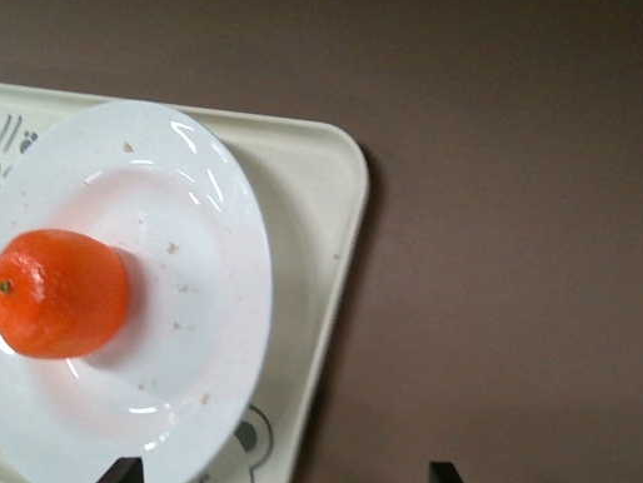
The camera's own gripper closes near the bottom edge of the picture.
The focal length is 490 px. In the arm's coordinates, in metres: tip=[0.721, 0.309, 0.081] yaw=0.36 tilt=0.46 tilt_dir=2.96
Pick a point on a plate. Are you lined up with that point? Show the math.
Plate: pixel (131, 174)
Going straight down, the gripper lands at: (366, 431)
Gap right in the image ~ -0.139 m
Gap up in the image ~ 0.150 m
Image right, in the arm's axes = (cos(yaw), sin(yaw)) = (cos(0.36), sin(0.36)) = (0.936, 0.352)
Image up, in the arm's axes = (-sin(yaw), cos(yaw)) = (-0.352, 0.936)
Move = gap right * image right + gap up * image up = -0.139 * (0.936, 0.352) + 0.150 * (-0.352, 0.936) = (-0.183, 0.091) m
Goal = tip + move = (0.721, 0.309) + (-0.183, 0.091) = (0.538, 0.400) m
Length of the move = sqrt((-0.183)**2 + 0.091**2) = 0.204 m
Lined up (within 0.02 m)? 0.204 >= 0.02, so no
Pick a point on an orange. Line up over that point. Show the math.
Orange: pixel (56, 287)
Going straight down, the gripper lands at: (366, 431)
Gap right in the image ~ -0.153 m
Gap up in the image ~ 0.077 m
Image right, in the arm's axes = (cos(yaw), sin(yaw)) = (cos(0.36), sin(0.36)) = (0.936, 0.352)
Image up, in the arm's axes = (-sin(yaw), cos(yaw)) = (-0.352, 0.936)
Move = gap right * image right + gap up * image up = -0.153 * (0.936, 0.352) + 0.077 * (-0.352, 0.936) = (-0.170, 0.018) m
Goal = tip + move = (0.721, 0.309) + (-0.170, 0.018) = (0.551, 0.327) m
Length of the move = sqrt((-0.170)**2 + 0.018**2) = 0.171 m
Lined up to begin with (within 0.02 m)? 0.171 >= 0.02, so no
